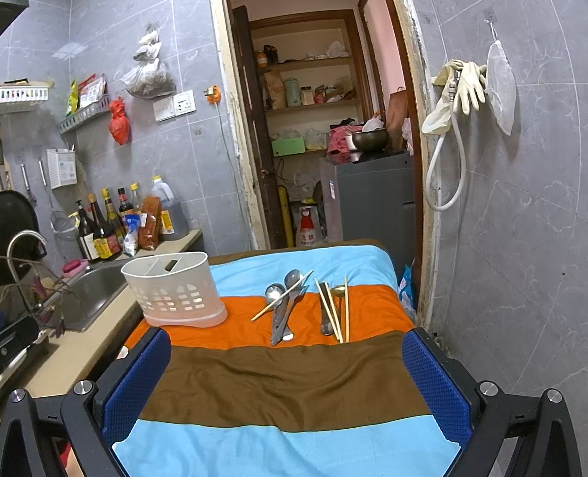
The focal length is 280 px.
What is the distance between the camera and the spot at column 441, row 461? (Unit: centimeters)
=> Approximately 18.5 centimeters.
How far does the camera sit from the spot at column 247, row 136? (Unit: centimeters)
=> Approximately 98.7 centimeters.
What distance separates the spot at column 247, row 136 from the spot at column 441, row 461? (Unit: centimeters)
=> Approximately 106.4 centimeters.
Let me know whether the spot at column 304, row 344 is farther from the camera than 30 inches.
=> No.
